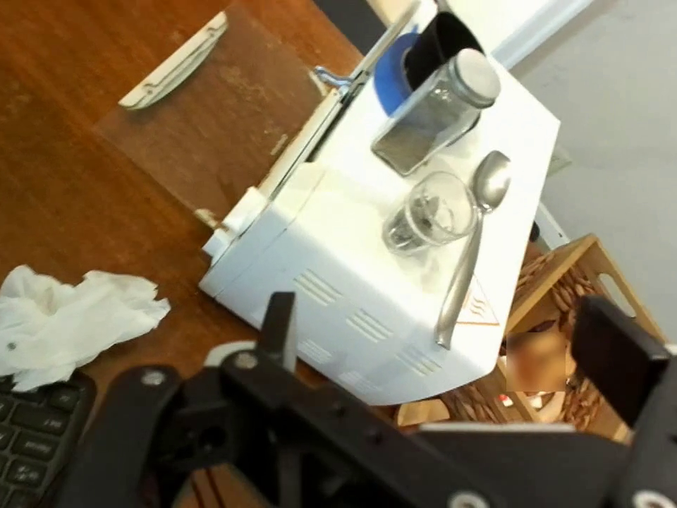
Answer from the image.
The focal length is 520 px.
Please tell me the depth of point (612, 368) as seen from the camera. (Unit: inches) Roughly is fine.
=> 5 inches
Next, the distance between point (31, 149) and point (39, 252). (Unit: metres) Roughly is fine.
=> 0.10 metres
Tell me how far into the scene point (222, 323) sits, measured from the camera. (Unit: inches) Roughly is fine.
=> 21 inches
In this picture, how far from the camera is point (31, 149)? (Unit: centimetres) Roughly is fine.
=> 49 centimetres
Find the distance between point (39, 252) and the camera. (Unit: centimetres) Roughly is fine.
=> 47 centimetres
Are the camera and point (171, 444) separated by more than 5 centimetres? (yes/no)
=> yes
